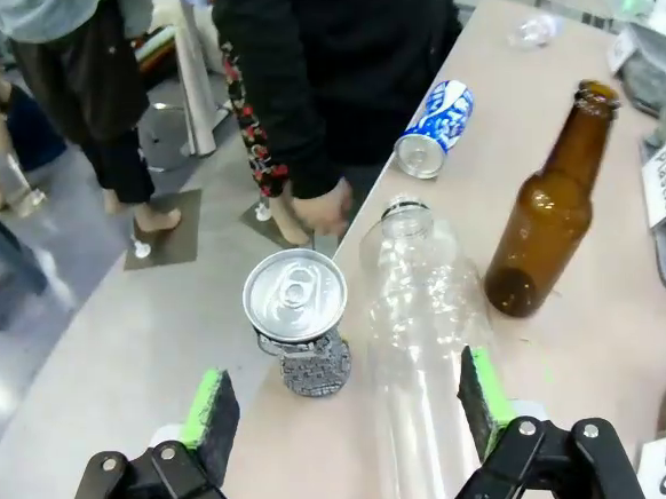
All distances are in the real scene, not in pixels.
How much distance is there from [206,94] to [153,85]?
0.832ft

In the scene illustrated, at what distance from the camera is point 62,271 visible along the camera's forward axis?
1.44 metres

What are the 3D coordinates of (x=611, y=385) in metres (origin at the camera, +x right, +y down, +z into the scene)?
(0.220, 0.105, 0.262)

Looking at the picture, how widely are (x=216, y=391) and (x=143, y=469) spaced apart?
37mm

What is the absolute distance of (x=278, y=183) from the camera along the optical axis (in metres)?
1.31

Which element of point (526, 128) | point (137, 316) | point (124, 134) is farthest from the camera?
point (137, 316)

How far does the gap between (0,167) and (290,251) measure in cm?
268.7

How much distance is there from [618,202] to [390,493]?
381 mm

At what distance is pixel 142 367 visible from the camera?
1181mm

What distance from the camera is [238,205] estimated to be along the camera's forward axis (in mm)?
1609

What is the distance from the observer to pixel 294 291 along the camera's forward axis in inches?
7.99

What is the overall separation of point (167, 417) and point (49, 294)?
770 mm

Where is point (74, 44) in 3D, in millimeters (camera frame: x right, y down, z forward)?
(-650, -527, 815)

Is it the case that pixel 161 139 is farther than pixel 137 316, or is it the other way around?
pixel 161 139

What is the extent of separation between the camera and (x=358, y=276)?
33.5 centimetres

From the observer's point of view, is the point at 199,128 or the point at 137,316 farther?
the point at 199,128

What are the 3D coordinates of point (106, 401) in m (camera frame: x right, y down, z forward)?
(-0.710, 0.472, 1.107)

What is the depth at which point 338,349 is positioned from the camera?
24.7cm

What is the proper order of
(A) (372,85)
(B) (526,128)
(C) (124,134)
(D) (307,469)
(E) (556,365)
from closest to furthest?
1. (D) (307,469)
2. (E) (556,365)
3. (B) (526,128)
4. (A) (372,85)
5. (C) (124,134)

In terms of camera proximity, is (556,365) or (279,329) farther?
(556,365)

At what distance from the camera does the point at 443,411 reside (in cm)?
26.3

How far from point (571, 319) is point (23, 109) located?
7.908ft

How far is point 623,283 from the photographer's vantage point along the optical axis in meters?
0.32
